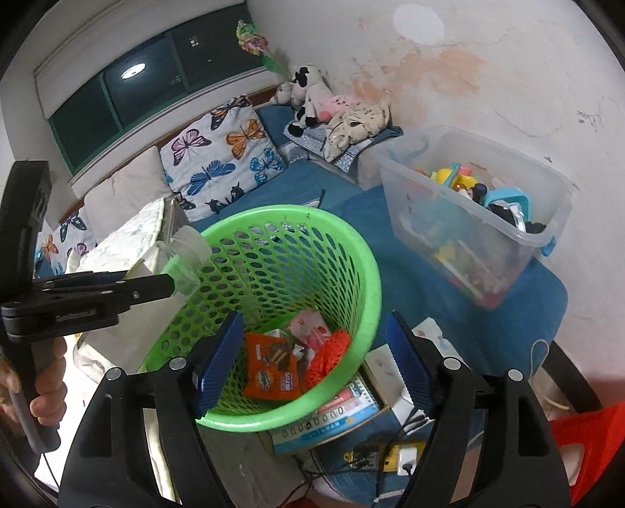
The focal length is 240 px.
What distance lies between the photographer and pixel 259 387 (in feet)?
0.983

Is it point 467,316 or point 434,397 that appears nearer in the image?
point 434,397

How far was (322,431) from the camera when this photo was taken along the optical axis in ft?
1.007

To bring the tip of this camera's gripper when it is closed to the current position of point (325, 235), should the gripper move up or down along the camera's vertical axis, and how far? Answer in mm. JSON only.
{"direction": "up", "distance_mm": 56}

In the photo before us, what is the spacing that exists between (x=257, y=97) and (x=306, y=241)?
1243 millimetres

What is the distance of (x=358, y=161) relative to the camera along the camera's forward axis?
79.9 centimetres

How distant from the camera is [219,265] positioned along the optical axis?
336 mm

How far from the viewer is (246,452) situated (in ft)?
0.748

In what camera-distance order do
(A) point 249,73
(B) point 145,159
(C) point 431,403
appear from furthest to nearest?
(A) point 249,73
(B) point 145,159
(C) point 431,403

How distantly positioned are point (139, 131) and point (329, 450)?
2.220 meters

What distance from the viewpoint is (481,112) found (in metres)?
0.444

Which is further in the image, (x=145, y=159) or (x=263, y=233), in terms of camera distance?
(x=145, y=159)

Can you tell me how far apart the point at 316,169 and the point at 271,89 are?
616 mm

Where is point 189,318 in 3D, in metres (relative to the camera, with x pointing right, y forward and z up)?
(-0.173, 0.294, -0.092)

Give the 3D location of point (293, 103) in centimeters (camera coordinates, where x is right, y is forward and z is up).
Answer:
(-10.9, 112.0, 79.9)

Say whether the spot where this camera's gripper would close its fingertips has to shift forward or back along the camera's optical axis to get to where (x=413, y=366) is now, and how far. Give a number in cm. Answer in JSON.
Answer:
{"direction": "back", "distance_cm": 4.7}

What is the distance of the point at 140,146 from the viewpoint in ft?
4.730

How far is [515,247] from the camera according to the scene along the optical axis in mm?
281

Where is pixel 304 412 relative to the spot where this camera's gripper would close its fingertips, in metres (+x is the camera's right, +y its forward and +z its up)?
(-0.008, 0.014, -0.077)

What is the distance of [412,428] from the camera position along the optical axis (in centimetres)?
30.5

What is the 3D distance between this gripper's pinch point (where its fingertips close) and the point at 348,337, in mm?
239

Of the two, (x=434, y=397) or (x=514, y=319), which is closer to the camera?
(x=434, y=397)

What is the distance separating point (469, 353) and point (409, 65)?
32.39 inches

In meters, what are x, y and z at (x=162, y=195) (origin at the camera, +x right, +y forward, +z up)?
(-0.764, 1.019, 0.285)

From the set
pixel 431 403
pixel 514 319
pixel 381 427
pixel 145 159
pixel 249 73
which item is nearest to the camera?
pixel 431 403

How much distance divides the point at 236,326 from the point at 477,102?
28.28 inches

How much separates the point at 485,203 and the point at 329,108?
79.0cm
